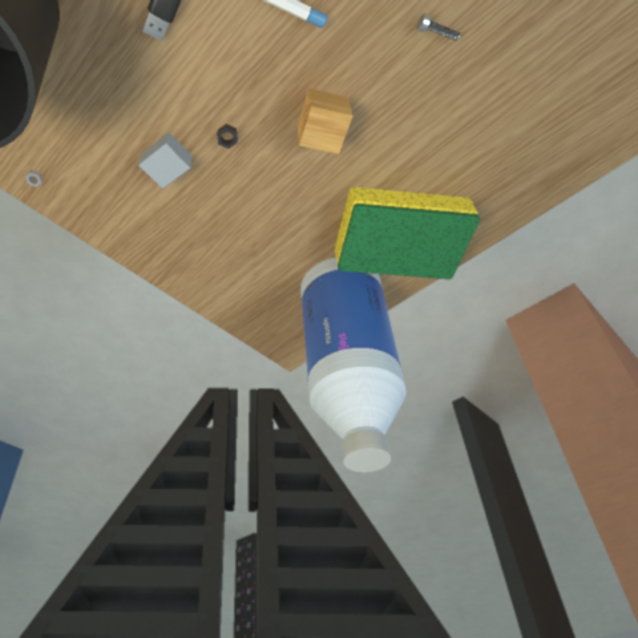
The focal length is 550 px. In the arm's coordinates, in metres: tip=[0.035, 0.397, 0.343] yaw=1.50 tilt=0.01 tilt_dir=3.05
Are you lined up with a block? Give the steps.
Block: pixel (324, 121)
Going straight down, the gripper lands at: (251, 21)
Offset right in the image ≈ 0.045 m
Offset up in the image ≈ -0.047 m
Image right, in the arm's axes = (cos(yaw), sin(yaw)) = (cos(1.50), sin(1.50)) = (0.071, 0.997)
Image up, in the arm's axes = (-sin(yaw), cos(yaw)) = (-0.997, 0.071)
Move = offset right × image right + offset up × image up = 0.045 × (0.071, 0.997) + (-0.047) × (-0.997, 0.071) = (0.050, 0.042) m
Target = tip + move = (0.035, 0.397) + (0.050, 0.042) = (0.085, 0.439) m
Length of the move = √(0.050² + 0.042²) = 0.065 m
Lined up (within 0.02 m)? 0.065 ≥ 0.02, so no
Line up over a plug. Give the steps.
Plug: pixel (160, 17)
Going straight down, the gripper lands at: (251, 21)
Offset right in the image ≈ -0.051 m
Offset up in the image ≈ 0.003 m
Image right, in the arm's axes = (cos(yaw), sin(yaw)) = (cos(1.50), sin(1.50)) = (0.071, 0.997)
Image up, in the arm's axes = (-sin(yaw), cos(yaw)) = (-0.997, 0.071)
Move = offset right × image right + offset up × image up = -0.051 × (0.071, 0.997) + 0.003 × (-0.997, 0.071) = (-0.007, -0.051) m
Target = tip + move = (0.035, 0.397) + (-0.007, -0.051) = (0.028, 0.346) m
Length of the move = √((-0.007)² + (-0.051)²) = 0.051 m
Lined up already (within 0.02 m)? 0.051 ≥ 0.02, so no
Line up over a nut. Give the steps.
Nut: pixel (222, 140)
Going straight down, the gripper lands at: (251, 21)
Offset right in the image ≈ -0.018 m
Offset up in the image ≈ -0.072 m
Image right, in the arm's axes = (cos(yaw), sin(yaw)) = (cos(1.50), sin(1.50)) = (0.071, 0.997)
Image up, in the arm's axes = (-sin(yaw), cos(yaw)) = (-0.997, 0.071)
Move = offset right × image right + offset up × image up = -0.018 × (0.071, 0.997) + (-0.072) × (-0.997, 0.071) = (0.071, -0.023) m
Target = tip + move = (0.035, 0.397) + (0.071, -0.023) = (0.106, 0.374) m
Length of the move = √(0.071² + (-0.023)²) = 0.075 m
Lined up already (within 0.02 m)? 0.075 ≥ 0.02, so no
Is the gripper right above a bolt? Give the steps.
Bolt: pixel (436, 27)
Going straight down, the gripper lands at: (251, 21)
Offset right in the image ≈ 0.105 m
Offset up in the image ≈ 0.002 m
Image right, in the arm's axes = (cos(yaw), sin(yaw)) = (cos(1.50), sin(1.50)) = (0.071, 0.997)
Image up, in the arm's axes = (-sin(yaw), cos(yaw)) = (-0.997, 0.071)
Move = offset right × image right + offset up × image up = 0.105 × (0.071, 0.997) + 0.002 × (-0.997, 0.071) = (0.005, 0.105) m
Target = tip + move = (0.035, 0.397) + (0.005, 0.105) = (0.040, 0.502) m
Length of the move = √(0.005² + 0.105²) = 0.105 m
Lined up (within 0.02 m)? 0.105 ≥ 0.02, so no
